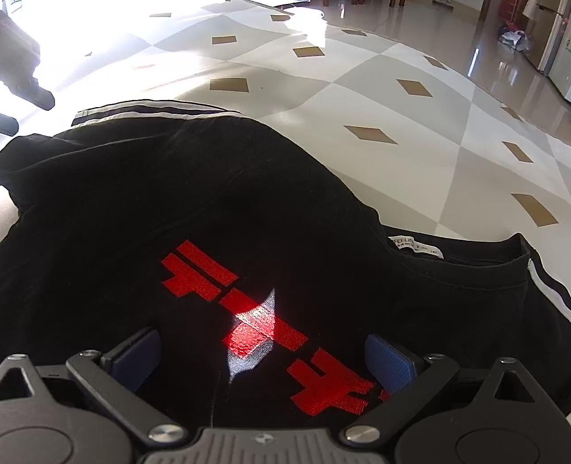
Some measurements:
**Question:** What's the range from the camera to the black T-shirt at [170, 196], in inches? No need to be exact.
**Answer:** 7 inches

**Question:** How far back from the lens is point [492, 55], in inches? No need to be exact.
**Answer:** 76 inches

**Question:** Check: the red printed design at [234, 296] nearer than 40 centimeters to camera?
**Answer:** yes

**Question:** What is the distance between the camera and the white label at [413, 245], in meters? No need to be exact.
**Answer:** 0.19 meters

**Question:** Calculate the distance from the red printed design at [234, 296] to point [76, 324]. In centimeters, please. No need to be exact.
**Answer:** 8 centimeters

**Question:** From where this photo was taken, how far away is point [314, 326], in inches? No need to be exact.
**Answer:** 6 inches

